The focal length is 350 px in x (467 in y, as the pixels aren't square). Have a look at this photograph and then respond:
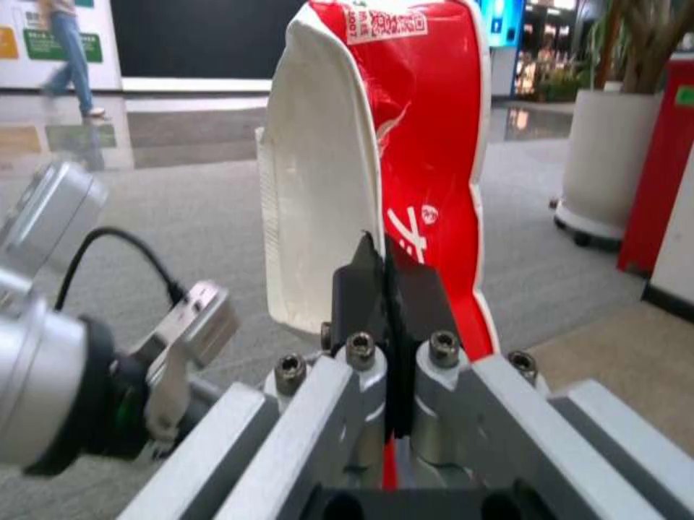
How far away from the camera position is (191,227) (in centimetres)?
157.9

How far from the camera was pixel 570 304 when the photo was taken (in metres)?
1.062

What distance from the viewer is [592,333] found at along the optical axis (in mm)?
946

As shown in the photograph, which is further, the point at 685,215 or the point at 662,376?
the point at 685,215

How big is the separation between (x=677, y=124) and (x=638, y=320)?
51.9cm

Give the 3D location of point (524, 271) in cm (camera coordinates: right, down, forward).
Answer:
(63.3, 2.7, 122.2)

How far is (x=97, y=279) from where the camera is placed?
1.142 metres

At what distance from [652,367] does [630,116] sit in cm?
80.7

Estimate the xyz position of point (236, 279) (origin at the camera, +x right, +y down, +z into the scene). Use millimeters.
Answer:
(-380, 46, 1229)

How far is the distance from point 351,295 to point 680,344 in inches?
47.14

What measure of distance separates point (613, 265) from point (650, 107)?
447 millimetres

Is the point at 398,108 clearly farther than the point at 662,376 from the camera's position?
No

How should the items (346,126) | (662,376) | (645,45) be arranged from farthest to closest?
(645,45), (662,376), (346,126)

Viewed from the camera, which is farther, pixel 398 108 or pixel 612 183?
pixel 612 183

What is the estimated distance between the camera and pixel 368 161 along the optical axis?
12.1cm

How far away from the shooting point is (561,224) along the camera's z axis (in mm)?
1557

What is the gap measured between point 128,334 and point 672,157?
170.4 centimetres

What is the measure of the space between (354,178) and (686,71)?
148.2 centimetres

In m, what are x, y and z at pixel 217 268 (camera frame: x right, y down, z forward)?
(-0.469, 0.018, 1.286)

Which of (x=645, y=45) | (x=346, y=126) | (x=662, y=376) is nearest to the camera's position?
(x=346, y=126)

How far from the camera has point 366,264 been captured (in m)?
0.115

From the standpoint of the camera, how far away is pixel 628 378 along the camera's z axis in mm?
808

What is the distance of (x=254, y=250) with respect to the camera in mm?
1409
